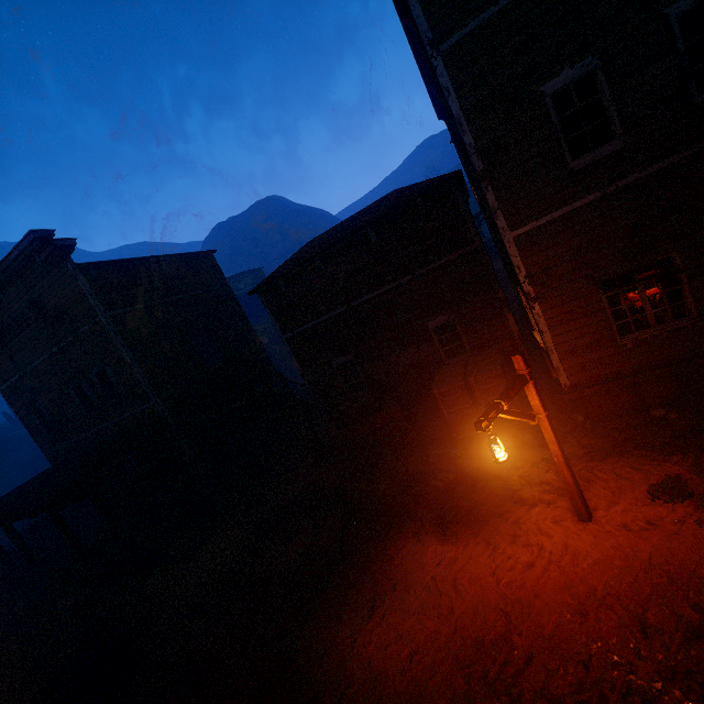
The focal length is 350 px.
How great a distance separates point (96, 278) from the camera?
14.4 m

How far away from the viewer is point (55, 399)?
17016mm

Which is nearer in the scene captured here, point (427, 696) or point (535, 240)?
point (427, 696)

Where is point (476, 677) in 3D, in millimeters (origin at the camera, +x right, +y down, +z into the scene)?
(1748, 4552, 4930)

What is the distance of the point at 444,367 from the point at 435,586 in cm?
676

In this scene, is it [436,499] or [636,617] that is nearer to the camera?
[636,617]

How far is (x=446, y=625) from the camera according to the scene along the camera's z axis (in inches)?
228

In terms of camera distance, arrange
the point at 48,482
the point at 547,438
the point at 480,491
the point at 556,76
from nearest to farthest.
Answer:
the point at 547,438
the point at 556,76
the point at 480,491
the point at 48,482

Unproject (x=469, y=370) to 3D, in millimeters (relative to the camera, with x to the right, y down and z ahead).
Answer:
(3549, 550, 10664)

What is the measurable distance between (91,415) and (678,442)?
20.9 metres

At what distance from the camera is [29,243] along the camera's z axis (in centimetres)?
1373

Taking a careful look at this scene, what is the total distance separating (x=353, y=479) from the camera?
37.9ft

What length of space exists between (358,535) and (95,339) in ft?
43.8

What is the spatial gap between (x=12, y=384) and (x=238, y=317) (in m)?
11.4

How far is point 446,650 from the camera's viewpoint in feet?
17.8

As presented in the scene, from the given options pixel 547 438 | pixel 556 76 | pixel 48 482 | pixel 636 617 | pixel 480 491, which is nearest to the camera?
pixel 636 617

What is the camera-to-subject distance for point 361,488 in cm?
1081

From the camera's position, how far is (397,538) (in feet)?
26.7

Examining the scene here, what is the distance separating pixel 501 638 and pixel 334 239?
11106 mm

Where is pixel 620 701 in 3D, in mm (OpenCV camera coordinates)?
(3107, 4035, 4066)

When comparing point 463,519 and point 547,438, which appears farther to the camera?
point 463,519

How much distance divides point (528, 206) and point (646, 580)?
6873 millimetres

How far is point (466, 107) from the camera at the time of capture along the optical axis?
7.30 metres
